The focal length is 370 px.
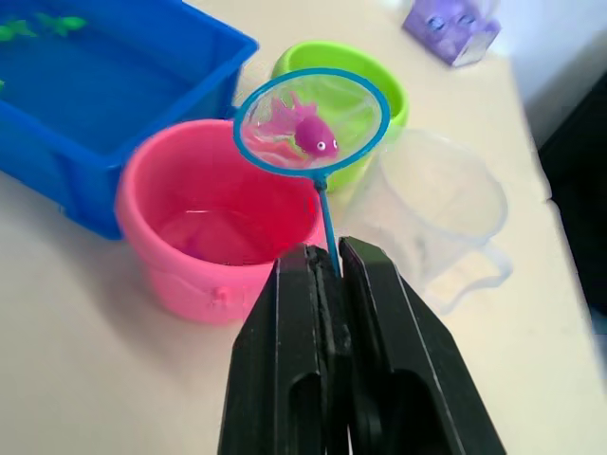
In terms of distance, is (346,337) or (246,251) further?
(246,251)

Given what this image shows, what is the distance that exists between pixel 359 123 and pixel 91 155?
138 mm

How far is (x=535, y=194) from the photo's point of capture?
0.46 m

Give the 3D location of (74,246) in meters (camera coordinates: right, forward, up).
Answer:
(-0.146, 0.233, -0.014)

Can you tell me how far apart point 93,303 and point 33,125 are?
0.10 m

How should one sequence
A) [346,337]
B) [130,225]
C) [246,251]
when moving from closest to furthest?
[346,337]
[130,225]
[246,251]

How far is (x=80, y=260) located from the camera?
230mm

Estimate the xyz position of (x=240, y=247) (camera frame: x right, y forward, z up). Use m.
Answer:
(-0.043, 0.252, -0.015)

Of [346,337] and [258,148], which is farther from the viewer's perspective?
[258,148]

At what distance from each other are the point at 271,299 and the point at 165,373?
175 mm

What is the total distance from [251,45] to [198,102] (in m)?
0.09

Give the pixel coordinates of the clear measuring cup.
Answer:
(441, 213)

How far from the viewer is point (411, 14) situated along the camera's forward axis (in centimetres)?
58.9

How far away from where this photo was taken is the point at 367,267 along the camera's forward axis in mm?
72

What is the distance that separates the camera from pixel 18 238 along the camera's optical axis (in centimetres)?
22.5

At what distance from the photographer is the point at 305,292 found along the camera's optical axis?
6.7 cm

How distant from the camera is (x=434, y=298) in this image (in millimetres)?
293

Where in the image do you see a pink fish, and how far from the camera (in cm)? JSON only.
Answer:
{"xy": [309, 135], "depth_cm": 18.3}

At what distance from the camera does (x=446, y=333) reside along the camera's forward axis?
0.202 feet
